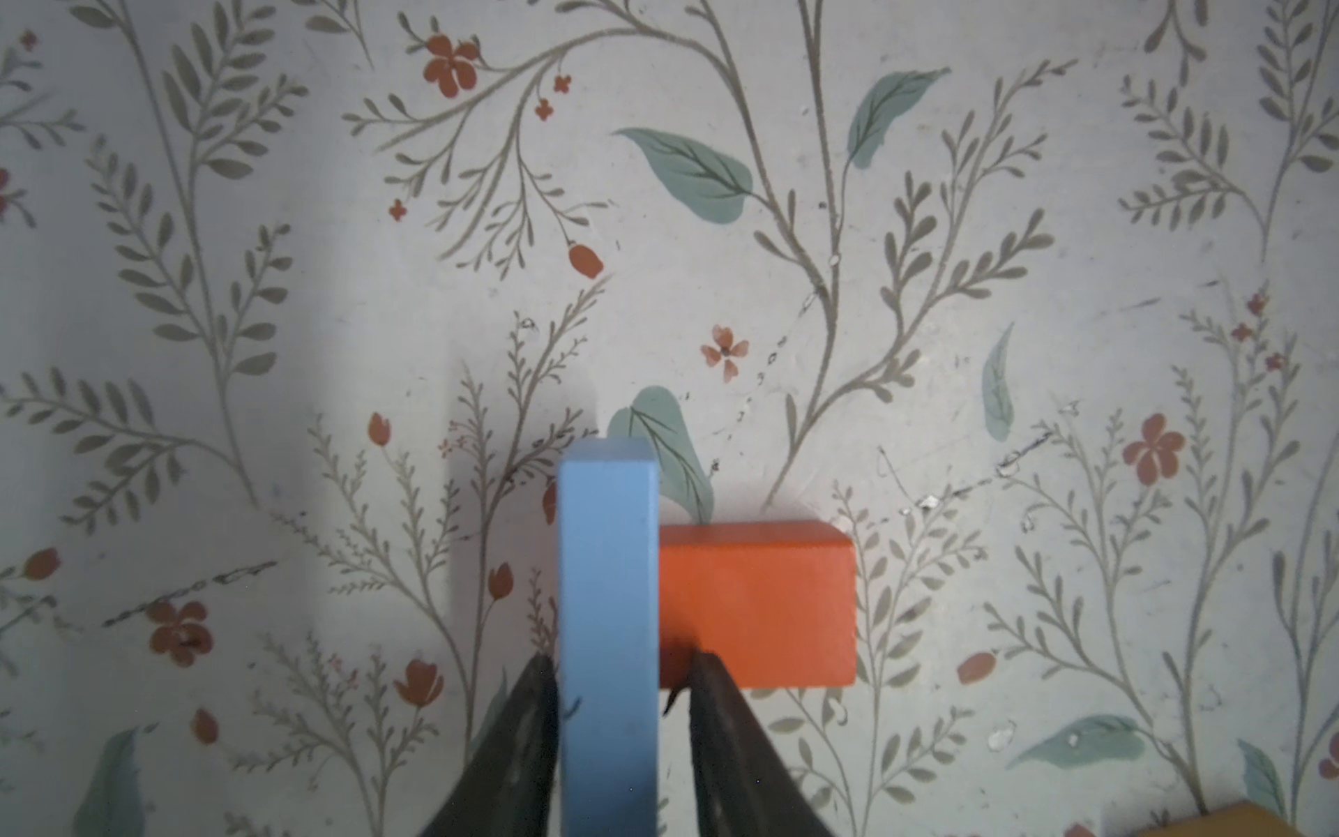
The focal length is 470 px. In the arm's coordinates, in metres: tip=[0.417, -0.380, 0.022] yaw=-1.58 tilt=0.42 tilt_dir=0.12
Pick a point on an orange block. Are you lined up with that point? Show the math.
Orange block: at (755, 582)
Going straight down, the gripper lands at: (626, 685)
Gap right in the picture ~ 0.027 m
Gap up in the picture ~ 0.018 m
Picture right, in the arm's axes = (cos(yaw), sin(yaw)) = (cos(-1.58), sin(-1.58)) = (-0.009, -1.000)
Picture up, in the arm's axes = (-sin(yaw), cos(yaw)) = (1.000, -0.009)
Move = gap right * picture right + gap up * picture up = 0.027 * (-0.009, -1.000) + 0.018 * (1.000, -0.009) = (0.018, -0.027) m
Target = tip + move = (0.417, -0.380) + (0.018, -0.027) = (0.435, -0.407) m
Distance to move = sqrt(0.018**2 + (-0.027)**2) = 0.032 m
Lined up (within 0.02 m)? 0.032 >= 0.02, so no
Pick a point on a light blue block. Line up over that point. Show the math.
Light blue block: at (607, 472)
Going straight down, the gripper lands at: (626, 685)
Gap right in the picture ~ 0.000 m
Gap up in the picture ~ 0.045 m
Picture right, in the arm's axes = (cos(yaw), sin(yaw)) = (cos(-1.58), sin(-1.58)) = (-0.009, -1.000)
Picture up, in the arm's axes = (-sin(yaw), cos(yaw)) = (1.000, -0.009)
Move = gap right * picture right + gap up * picture up = 0.000 * (-0.009, -1.000) + 0.045 * (1.000, -0.009) = (0.045, 0.000) m
Target = tip + move = (0.417, -0.380) + (0.045, 0.000) = (0.462, -0.380) m
Distance to move = sqrt(0.045**2 + 0.000**2) = 0.045 m
Already lined up (within 0.02 m)? 0.045 >= 0.02, so no
